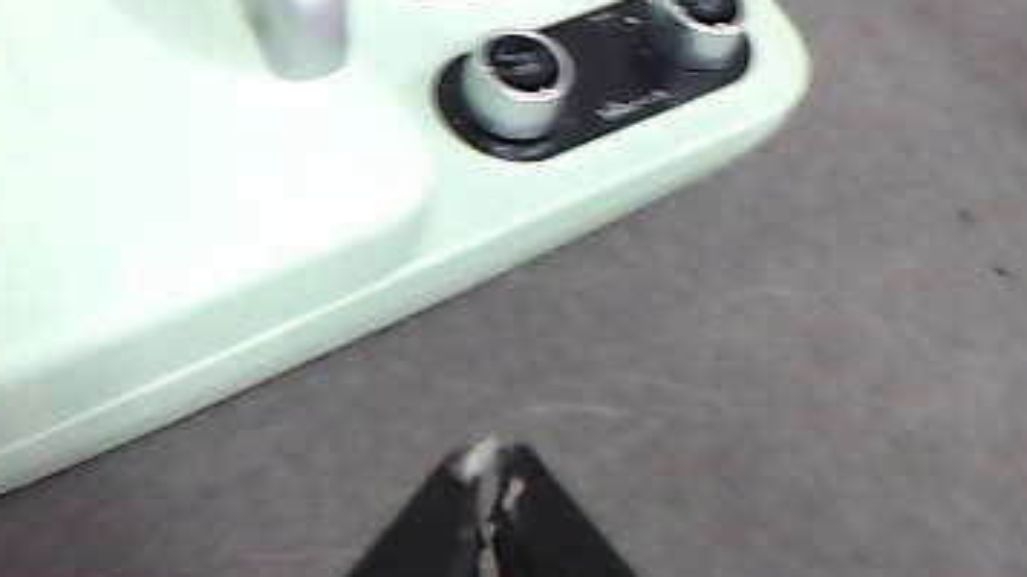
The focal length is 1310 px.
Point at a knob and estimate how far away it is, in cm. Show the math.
Pixel: (514, 76)
Endpoints: (463, 86), (569, 86)
Apparent size = 569 - 463 = 106 px
True size ≈ 3.4 cm
Depth = focal length × true size / apparent size = 1310 × 3.4 / 106 = 42.0 cm
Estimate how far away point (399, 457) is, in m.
0.407
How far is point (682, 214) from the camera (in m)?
0.499
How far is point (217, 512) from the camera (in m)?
0.382
